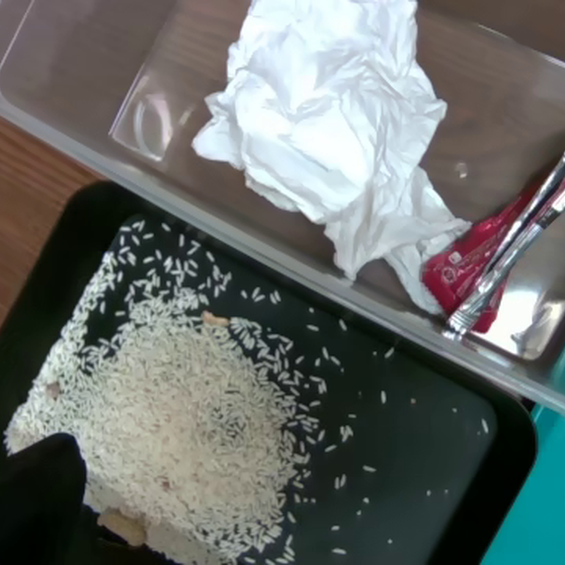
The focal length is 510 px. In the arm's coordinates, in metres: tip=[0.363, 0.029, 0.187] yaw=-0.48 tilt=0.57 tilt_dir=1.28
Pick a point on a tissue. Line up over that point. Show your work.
Tissue: pixel (325, 110)
Where the gripper would land: (367, 378)
Gap right in the picture ≈ -0.021 m
Gap up in the picture ≈ 0.141 m
Picture right, in the arm's axes = (cos(yaw), sin(yaw)) = (cos(-0.48), sin(-0.48)) = (0.887, -0.462)
Picture up, in the arm's axes = (-sin(yaw), cos(yaw)) = (0.462, 0.887)
Move = gap right · picture right + gap up · picture up = -0.021 · (0.887, -0.462) + 0.141 · (0.462, 0.887) = (0.047, 0.135) m
Target = tip + move = (0.363, 0.029) + (0.047, 0.135) = (0.410, 0.164) m
Distance to move = √(0.047² + 0.135²) = 0.143 m
Lined up already (within 0.02 m)? 0.143 ≥ 0.02, so no
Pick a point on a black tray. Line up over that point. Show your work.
Black tray: pixel (465, 463)
Where the gripper would land: (367, 378)
Gap right in the picture ≈ 0.053 m
Gap up in the picture ≈ -0.045 m
Picture right, in the arm's axes = (cos(yaw), sin(yaw)) = (cos(-0.48), sin(-0.48)) = (0.887, -0.462)
Picture up, in the arm's axes = (-sin(yaw), cos(yaw)) = (0.462, 0.887)
Move = gap right · picture right + gap up · picture up = 0.053 · (0.887, -0.462) + (-0.045) · (0.462, 0.887) = (0.026, -0.064) m
Target = tip + move = (0.363, 0.029) + (0.026, -0.064) = (0.389, -0.035) m
Distance to move = √(0.026² + (-0.064)²) = 0.069 m
Lined up already (within 0.02 m)? 0.069 ≥ 0.02, so no
